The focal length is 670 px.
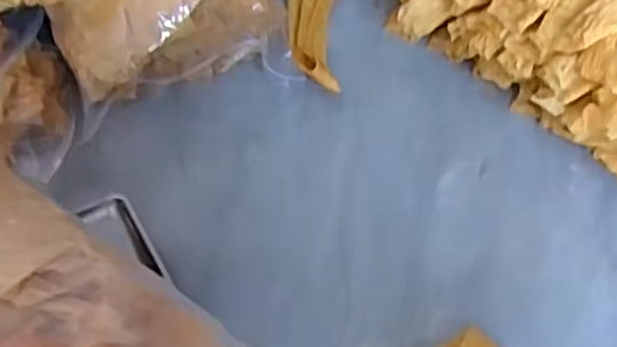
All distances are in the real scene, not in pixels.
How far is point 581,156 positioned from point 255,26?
0.507 m

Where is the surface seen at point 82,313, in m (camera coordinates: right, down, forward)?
(-0.139, 0.086, 0.424)

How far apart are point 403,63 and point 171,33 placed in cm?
37.1

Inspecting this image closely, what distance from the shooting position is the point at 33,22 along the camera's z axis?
97.8 centimetres

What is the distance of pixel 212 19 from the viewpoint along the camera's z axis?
95.6cm

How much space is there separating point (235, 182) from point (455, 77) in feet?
1.279

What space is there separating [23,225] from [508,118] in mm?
710

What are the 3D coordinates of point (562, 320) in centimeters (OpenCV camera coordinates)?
(31.4, 18.1, 80.0)

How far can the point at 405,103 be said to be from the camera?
1018 millimetres

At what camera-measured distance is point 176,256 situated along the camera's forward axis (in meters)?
0.842

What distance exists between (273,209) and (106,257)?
17.59 inches

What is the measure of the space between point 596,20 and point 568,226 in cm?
27.6

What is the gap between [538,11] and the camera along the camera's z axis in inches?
33.02

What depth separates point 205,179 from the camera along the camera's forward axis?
930mm

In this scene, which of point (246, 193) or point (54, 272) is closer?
point (54, 272)

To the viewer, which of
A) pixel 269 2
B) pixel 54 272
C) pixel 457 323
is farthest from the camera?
pixel 269 2

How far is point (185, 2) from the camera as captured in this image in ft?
2.934

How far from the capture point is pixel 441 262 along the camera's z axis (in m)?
0.853

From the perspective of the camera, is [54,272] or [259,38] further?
[259,38]

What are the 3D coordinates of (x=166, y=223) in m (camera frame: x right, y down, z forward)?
(-0.181, 0.064, 0.873)

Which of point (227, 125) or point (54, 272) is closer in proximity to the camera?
point (54, 272)

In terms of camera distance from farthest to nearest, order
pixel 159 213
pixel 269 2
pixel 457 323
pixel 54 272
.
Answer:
pixel 269 2 > pixel 159 213 > pixel 457 323 > pixel 54 272

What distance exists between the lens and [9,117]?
90.0 centimetres
